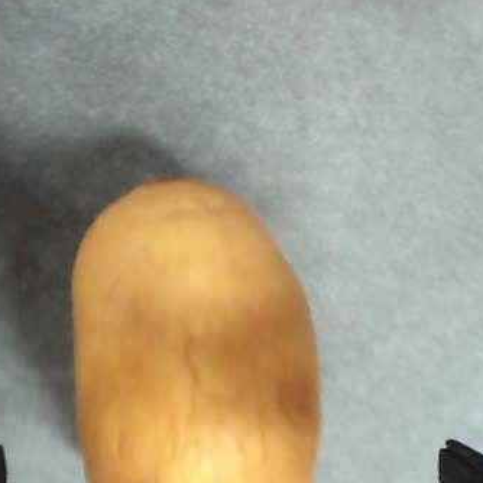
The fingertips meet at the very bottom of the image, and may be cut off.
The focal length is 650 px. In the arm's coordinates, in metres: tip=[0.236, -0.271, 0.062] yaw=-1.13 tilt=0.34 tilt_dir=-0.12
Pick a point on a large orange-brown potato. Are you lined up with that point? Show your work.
Large orange-brown potato: at (198, 362)
Going straight down, the gripper lands at: (222, 465)
Error right in the picture ≈ -0.005 m
Error up in the picture ≈ 0.021 m
Picture right, in the arm's axes = (cos(yaw), sin(yaw)) = (cos(-1.13), sin(-1.13)) = (0.427, -0.904)
Picture up, in the arm's axes = (-sin(yaw), cos(yaw)) = (0.904, 0.427)
Move = error right · picture right + error up · picture up = -0.005 · (0.427, -0.904) + 0.021 · (0.904, 0.427) = (0.017, 0.013) m
New position = tip + move = (0.236, -0.271) + (0.017, 0.013) = (0.253, -0.258) m
Distance to move = √(0.017² + 0.013²) = 0.021 m
Lined up (within 0.02 m)? 0.021 ≥ 0.02, so no
